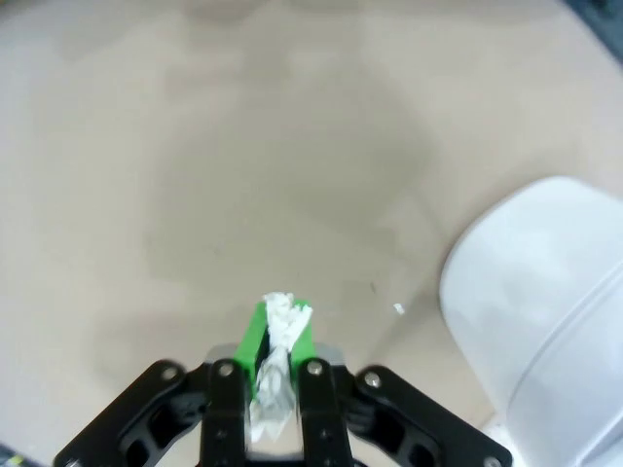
Q1. Please tell me the depth of the surface at (568, 180) as seen from the camera.
A) 14.5 inches B) 6.4 inches C) 9.6 inches D) 4.2 inches
A1. B

Q2. Please tell me the depth of the surface at (98, 102) as seen from the camera.
A) 8.1 inches B) 5.5 inches C) 3.8 inches
A2. B

Q3. Please tell me the depth of the surface at (161, 386) as seen from the camera.
A) 7.9 inches B) 3.7 inches
A3. B

Q4. Please tell me the depth of the surface at (72, 273) as seen from the camera.
A) 7.0 inches B) 4.0 inches
A4. A

Q5. Please tell me the depth of the surface at (118, 56) as seen from the camera.
A) 3.1 inches B) 5.2 inches
A5. B

